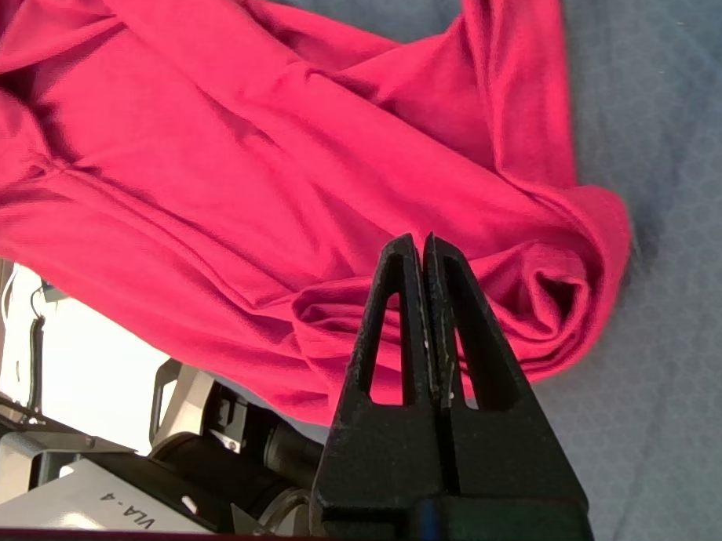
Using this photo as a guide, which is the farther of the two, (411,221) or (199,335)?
(199,335)

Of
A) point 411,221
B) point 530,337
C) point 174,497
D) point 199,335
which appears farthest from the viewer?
point 174,497

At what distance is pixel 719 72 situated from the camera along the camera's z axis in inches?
6.64

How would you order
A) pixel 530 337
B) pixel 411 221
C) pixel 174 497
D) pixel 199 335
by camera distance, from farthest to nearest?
pixel 174 497 > pixel 199 335 > pixel 411 221 > pixel 530 337

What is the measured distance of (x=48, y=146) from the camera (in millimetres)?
340

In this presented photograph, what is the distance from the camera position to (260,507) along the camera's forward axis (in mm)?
518

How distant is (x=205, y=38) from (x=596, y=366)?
0.243 m

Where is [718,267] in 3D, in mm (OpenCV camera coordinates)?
(129, -1, 177)

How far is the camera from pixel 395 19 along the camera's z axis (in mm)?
232

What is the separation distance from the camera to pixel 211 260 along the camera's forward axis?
281 mm

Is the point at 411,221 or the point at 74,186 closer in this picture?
the point at 411,221

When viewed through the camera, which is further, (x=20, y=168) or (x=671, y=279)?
(x=20, y=168)

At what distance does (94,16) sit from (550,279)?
311 mm

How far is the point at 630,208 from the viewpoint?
18.8 centimetres

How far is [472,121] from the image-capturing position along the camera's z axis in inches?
8.23

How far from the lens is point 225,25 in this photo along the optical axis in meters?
0.252

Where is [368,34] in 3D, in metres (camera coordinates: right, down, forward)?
(0.004, -0.107, 0.227)

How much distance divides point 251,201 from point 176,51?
0.090m

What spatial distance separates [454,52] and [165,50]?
0.540 feet

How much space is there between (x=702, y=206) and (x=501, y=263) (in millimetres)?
74

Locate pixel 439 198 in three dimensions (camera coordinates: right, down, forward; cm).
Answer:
(3.4, -3.1, 21.5)

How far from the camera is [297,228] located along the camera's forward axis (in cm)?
25.7

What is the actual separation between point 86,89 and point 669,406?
364 millimetres
